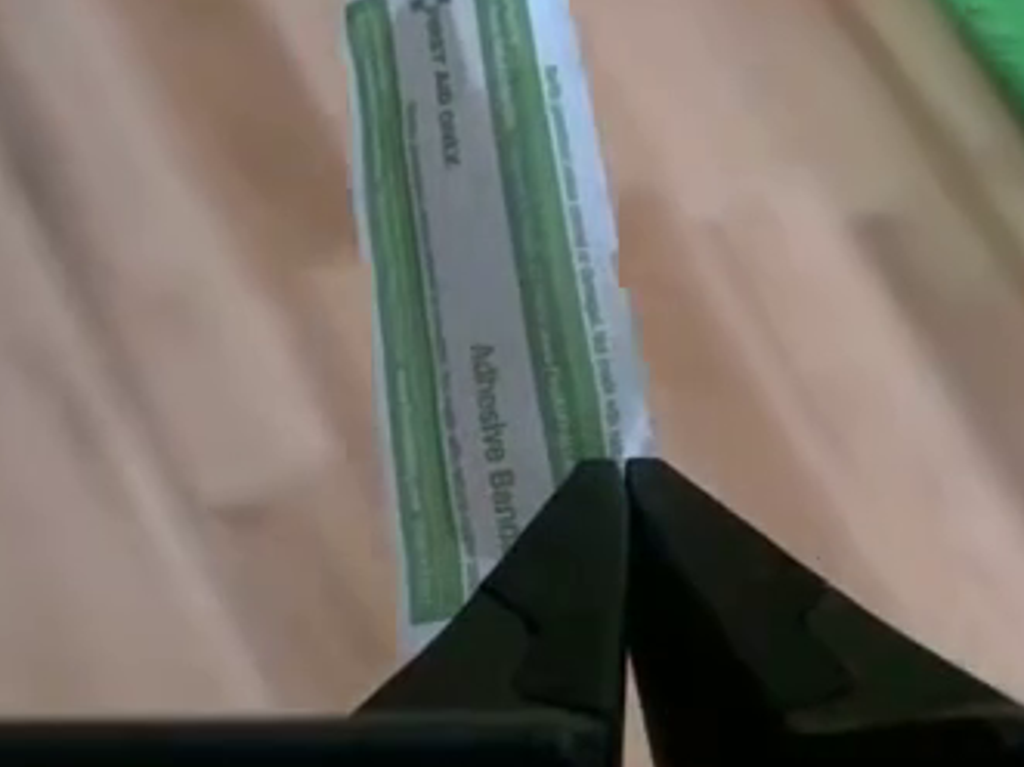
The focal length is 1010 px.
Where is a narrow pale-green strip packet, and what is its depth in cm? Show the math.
Location: (508, 369)
Opposite edges: (376, 303), (613, 275)
Size in pixels = sqrt((613 - 376)^2 + (303 - 275)^2) = 239 px
Actual size: about 3.1 cm
Distance = focal length * actual size / size in pixels = 1010 * 3.1 / 239 = 13.1 cm
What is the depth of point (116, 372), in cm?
26.5
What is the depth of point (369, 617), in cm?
26.3
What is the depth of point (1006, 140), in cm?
35.4
